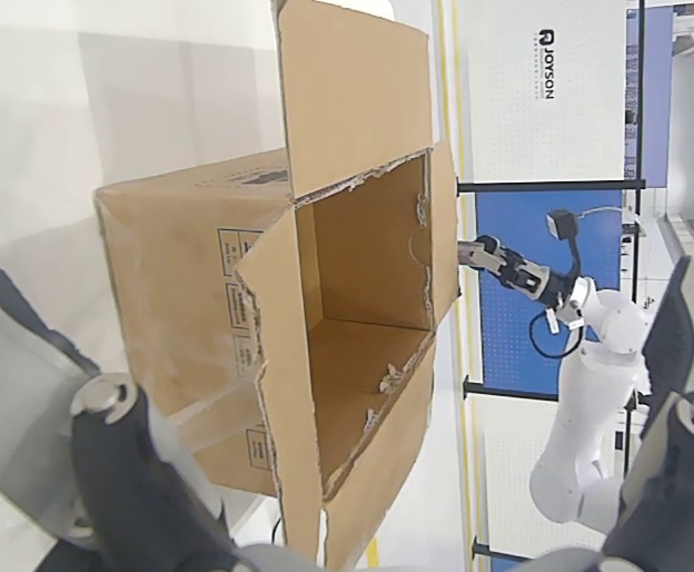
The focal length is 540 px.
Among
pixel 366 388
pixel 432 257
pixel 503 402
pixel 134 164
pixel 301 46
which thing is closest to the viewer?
pixel 301 46

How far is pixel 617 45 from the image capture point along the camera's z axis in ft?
8.827

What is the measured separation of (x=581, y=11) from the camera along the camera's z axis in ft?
8.922

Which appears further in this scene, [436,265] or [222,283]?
[436,265]

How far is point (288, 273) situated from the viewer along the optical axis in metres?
0.333

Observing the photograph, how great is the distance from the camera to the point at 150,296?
40.1cm

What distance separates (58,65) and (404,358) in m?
0.415

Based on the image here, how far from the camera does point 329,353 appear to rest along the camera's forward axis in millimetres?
625

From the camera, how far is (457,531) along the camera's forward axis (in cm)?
403.1

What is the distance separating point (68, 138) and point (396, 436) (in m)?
0.386

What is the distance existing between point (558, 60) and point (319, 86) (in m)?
3.052

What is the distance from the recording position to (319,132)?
0.339 metres

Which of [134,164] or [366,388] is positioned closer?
[134,164]

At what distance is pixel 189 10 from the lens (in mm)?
455

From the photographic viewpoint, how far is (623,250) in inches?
123.00

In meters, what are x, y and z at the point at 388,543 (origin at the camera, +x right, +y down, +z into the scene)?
(0.211, 1.289, 2.747)

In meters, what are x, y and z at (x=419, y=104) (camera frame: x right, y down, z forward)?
(0.070, -0.178, 0.508)

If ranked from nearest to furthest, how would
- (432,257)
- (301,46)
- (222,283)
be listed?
(301,46) < (222,283) < (432,257)

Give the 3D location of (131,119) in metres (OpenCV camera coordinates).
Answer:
(-0.162, -0.126, 0.415)

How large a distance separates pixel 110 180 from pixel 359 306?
35.7 cm

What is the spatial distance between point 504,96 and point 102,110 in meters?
3.097

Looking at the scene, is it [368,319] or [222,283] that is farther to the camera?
[368,319]

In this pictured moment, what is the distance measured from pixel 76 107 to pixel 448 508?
12.815 ft
